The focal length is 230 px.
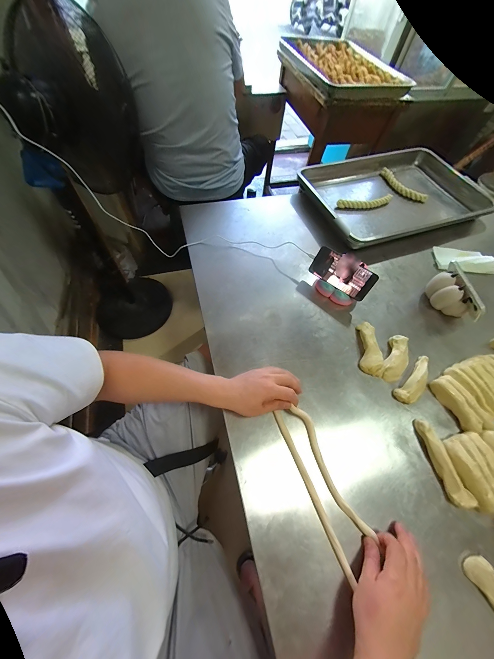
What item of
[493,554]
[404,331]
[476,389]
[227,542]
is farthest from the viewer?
[227,542]

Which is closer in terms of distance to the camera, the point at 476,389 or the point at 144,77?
the point at 476,389

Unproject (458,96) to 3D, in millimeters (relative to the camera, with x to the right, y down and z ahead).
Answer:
(1497, -1644, 1641)

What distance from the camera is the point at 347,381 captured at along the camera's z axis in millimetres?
530

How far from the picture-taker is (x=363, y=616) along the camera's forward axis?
1.042 ft

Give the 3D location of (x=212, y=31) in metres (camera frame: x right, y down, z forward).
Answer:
(-0.099, -0.843, 0.656)

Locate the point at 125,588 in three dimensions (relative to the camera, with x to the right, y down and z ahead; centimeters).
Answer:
(-13.1, 28.0, 25.2)

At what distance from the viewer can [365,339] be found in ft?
1.85

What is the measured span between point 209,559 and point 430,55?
277.6 cm

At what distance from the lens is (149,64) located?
0.63 m

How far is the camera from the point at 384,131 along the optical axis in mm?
1106

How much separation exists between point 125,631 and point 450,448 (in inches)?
23.05

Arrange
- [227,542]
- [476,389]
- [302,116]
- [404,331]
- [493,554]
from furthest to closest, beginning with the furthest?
[302,116] > [227,542] > [404,331] > [476,389] > [493,554]

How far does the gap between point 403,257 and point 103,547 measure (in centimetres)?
93.7

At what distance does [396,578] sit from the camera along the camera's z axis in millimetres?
328

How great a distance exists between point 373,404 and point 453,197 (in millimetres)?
948

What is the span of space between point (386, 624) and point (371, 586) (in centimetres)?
3.9

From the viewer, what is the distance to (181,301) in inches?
61.23

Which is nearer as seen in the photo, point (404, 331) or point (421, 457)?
point (421, 457)

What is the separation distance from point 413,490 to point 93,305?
1.49 metres

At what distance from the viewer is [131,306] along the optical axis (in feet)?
4.58

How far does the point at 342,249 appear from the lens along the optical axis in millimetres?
807

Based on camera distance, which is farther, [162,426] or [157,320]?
[157,320]
